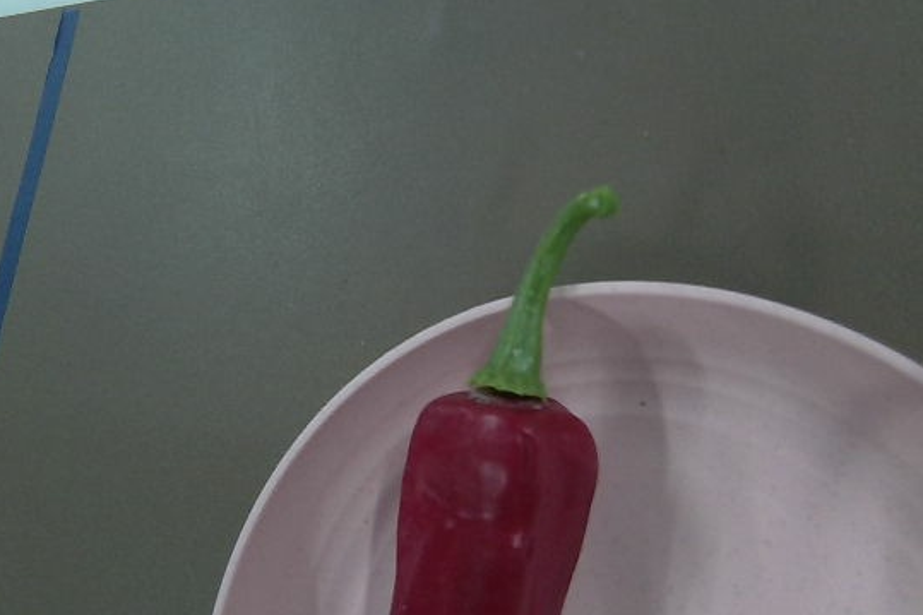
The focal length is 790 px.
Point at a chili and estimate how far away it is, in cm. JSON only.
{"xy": [494, 547], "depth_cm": 16.4}
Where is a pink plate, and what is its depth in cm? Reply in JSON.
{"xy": [778, 514], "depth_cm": 17.8}
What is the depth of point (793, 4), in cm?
21.3
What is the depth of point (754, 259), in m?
0.200
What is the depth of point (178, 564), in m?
0.249
